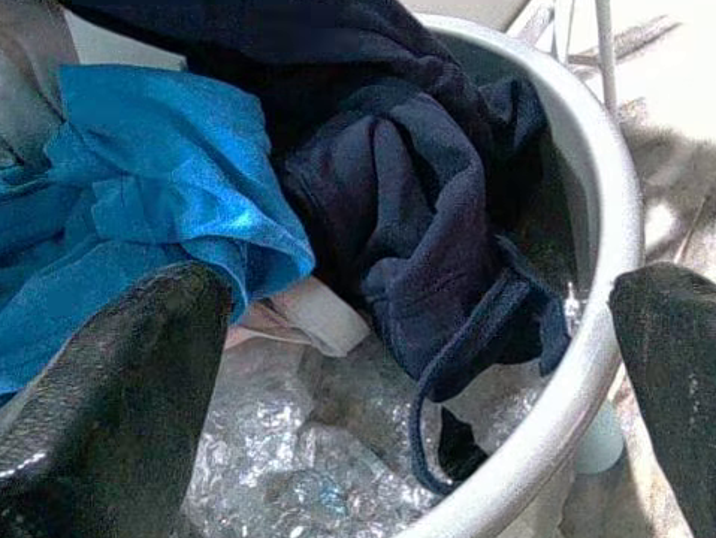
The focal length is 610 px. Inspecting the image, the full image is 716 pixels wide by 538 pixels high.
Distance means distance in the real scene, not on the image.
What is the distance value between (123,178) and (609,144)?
0.18 meters

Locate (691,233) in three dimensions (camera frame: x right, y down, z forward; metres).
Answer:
(0.473, -0.050, 0.814)

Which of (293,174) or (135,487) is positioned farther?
(293,174)

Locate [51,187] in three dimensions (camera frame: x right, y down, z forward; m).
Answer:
(-0.107, -0.029, 0.219)

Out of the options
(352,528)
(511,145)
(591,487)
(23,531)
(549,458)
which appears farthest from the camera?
(591,487)

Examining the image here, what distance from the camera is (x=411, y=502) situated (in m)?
0.20

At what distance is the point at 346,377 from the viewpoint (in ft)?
0.75

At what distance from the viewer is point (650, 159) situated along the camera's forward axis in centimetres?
90.2

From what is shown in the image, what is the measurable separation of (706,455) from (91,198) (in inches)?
7.99

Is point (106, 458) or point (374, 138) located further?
point (374, 138)

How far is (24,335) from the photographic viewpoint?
0.19 metres

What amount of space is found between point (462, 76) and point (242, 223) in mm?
110

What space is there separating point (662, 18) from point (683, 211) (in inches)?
17.70

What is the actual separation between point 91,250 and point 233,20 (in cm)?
9.2

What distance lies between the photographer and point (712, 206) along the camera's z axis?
82.6 cm

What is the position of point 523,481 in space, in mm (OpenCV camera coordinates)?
(43, 55, 152)

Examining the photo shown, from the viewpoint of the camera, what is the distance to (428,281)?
20.5 centimetres

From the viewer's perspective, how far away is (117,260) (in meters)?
0.20

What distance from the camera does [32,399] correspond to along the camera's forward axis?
0.217 feet

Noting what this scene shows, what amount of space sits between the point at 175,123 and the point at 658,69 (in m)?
1.02

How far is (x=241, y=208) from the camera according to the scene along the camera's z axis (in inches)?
7.69

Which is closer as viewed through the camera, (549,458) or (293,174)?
(549,458)

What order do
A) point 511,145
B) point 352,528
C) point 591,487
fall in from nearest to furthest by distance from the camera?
point 352,528
point 511,145
point 591,487
